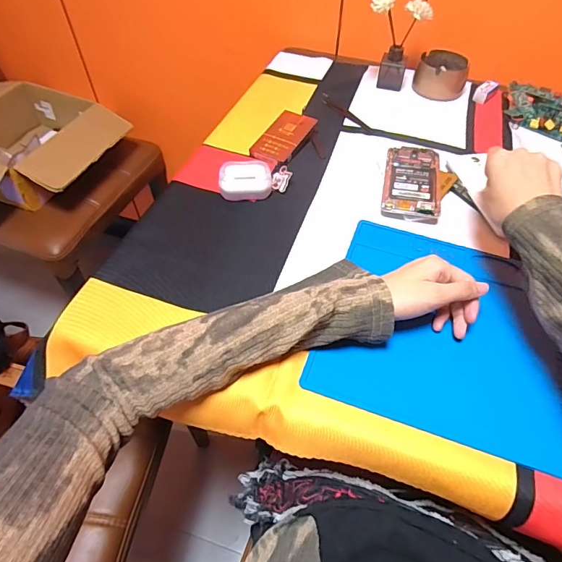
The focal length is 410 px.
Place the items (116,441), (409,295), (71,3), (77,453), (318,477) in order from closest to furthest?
(77,453) < (116,441) < (409,295) < (318,477) < (71,3)

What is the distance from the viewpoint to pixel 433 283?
0.362 metres

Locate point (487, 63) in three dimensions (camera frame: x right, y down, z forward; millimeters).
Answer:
(376, -396, 721)

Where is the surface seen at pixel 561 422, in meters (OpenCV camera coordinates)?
(0.240, 0.120, 0.340)

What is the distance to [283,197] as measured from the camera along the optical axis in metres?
0.522

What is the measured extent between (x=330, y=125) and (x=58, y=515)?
22.57 inches

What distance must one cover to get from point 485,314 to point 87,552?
582mm

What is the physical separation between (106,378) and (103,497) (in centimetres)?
39.8

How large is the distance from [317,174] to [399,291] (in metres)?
0.250

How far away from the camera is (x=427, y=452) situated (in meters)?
0.340

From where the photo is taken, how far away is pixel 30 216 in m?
0.938

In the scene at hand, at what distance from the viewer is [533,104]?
0.645 m

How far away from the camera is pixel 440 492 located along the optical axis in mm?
338

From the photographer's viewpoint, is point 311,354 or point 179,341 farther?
point 311,354

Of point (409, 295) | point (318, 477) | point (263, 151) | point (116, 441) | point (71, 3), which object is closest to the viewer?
point (116, 441)

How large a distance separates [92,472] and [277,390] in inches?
5.95

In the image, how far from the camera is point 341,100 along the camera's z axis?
0.668 meters

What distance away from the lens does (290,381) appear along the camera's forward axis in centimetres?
36.7

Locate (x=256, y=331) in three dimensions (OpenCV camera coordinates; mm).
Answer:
(-20, 42, 342)

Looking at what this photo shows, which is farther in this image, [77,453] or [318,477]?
[318,477]

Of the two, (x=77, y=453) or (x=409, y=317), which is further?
(x=409, y=317)

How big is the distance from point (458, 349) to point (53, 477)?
1.110ft

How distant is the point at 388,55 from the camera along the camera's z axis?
68.1 centimetres
